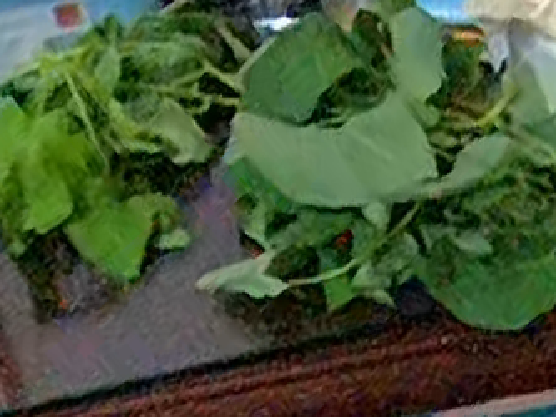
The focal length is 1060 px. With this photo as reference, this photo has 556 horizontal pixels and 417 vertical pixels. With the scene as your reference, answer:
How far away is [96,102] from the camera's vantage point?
68.7 cm

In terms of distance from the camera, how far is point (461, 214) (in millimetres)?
562

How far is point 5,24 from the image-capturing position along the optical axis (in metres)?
0.743

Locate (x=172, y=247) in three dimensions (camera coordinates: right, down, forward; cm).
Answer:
(-6.2, 2.4, 63.9)

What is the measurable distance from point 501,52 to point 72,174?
26.4 cm

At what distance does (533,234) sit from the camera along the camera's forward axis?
1.850 ft

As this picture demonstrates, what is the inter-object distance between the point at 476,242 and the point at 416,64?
0.105 metres

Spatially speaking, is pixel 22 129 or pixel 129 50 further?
pixel 129 50

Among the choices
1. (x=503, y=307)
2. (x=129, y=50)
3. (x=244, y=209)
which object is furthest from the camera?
(x=129, y=50)

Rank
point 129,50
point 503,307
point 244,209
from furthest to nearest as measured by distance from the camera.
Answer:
point 129,50
point 244,209
point 503,307

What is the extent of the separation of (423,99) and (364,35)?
0.163 ft

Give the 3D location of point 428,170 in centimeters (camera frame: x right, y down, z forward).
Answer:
(8.0, -2.0, 56.0)

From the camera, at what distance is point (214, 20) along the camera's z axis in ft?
2.541

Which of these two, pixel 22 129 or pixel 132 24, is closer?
pixel 22 129

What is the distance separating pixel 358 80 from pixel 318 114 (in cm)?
2.9

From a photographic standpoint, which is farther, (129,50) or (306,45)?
(129,50)

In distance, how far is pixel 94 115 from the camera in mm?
680

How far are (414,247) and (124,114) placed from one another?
22.8 cm

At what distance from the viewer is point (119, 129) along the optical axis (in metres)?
0.683

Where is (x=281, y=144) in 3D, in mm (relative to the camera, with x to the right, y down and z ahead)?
(2, -35, 579)

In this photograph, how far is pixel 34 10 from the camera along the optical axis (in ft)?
2.435

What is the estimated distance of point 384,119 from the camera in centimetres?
57.7
